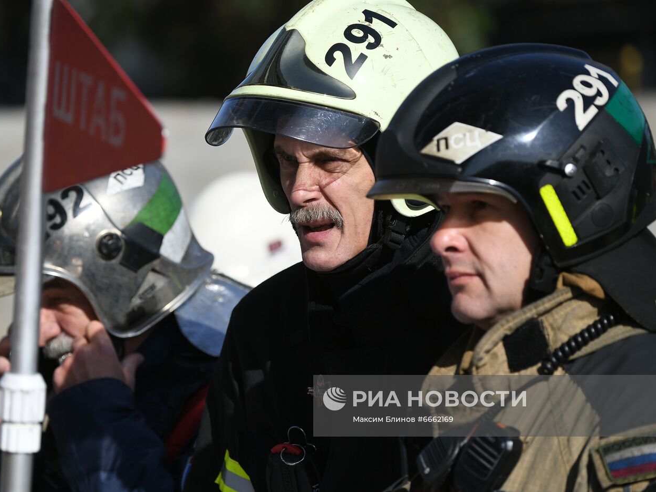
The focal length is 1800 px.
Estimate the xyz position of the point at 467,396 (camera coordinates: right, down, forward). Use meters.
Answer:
(0.30, 0.32, 3.82)

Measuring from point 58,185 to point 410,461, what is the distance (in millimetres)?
1043

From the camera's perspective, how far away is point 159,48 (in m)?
21.3

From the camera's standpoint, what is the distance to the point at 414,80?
5452 millimetres

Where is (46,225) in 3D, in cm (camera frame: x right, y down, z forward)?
(-100, -7, 639)

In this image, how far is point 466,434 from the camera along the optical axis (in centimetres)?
372

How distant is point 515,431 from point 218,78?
17.2m

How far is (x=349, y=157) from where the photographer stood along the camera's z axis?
5.32 meters

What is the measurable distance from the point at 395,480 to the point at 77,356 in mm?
2130

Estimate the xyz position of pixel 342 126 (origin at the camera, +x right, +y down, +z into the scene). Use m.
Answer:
(0.04, -0.34, 5.18)

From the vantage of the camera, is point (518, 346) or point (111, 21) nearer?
point (518, 346)

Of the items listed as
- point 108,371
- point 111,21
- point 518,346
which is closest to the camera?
point 518,346

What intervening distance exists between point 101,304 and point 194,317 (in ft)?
1.31

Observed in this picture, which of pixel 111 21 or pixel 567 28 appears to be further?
pixel 567 28

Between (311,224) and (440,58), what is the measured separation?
0.70 meters

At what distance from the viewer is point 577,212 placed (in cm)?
376

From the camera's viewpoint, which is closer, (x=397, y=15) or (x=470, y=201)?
(x=470, y=201)

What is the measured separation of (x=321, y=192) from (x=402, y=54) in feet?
1.64

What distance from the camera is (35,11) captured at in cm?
395

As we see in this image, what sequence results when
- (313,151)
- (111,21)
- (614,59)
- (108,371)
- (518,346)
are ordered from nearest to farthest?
(518,346)
(313,151)
(108,371)
(111,21)
(614,59)

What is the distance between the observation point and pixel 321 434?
4.95 m

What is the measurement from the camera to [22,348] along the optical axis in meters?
3.88

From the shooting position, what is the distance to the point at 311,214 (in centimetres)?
531
